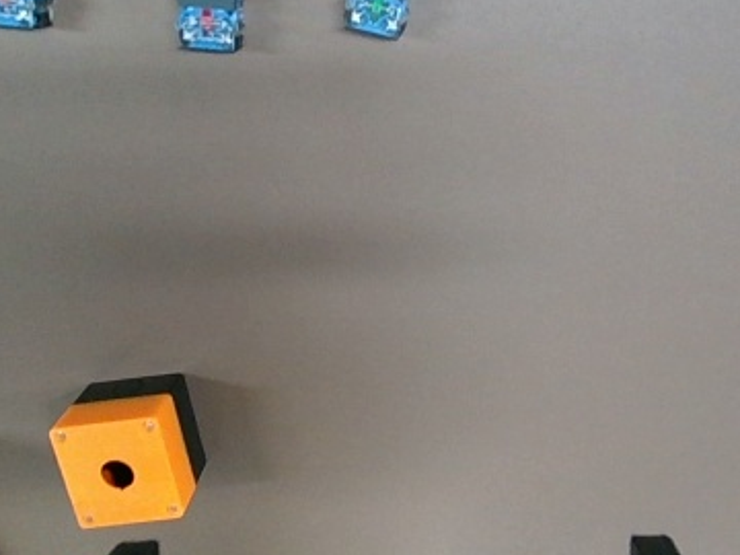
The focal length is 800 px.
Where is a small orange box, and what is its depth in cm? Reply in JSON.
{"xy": [126, 445], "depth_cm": 51.3}
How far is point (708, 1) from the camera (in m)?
0.496
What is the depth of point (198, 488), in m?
0.600
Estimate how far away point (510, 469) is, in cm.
60.5
